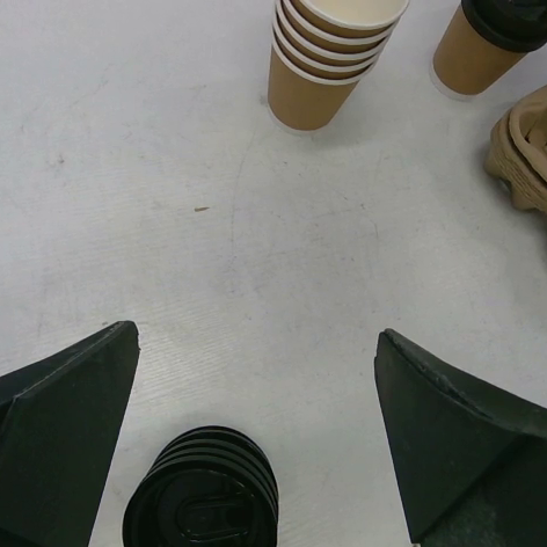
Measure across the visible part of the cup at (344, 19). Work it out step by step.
Actual size ≈ 6.2 cm
Edge pixels: (306, 19), (399, 19)
Size in the image = 399 - 306 = 93 px
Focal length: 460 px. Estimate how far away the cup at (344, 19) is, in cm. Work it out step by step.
Distance = focal length × actual size / size in the image = 460 × 6.2 / 93 = 30.7 cm
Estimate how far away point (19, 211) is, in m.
0.364
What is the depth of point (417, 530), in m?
0.105
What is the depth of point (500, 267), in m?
0.425
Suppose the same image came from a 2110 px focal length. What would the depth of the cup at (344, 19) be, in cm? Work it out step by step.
Distance = focal length × actual size / size in the image = 2110 × 6.2 / 93 = 140.7 cm
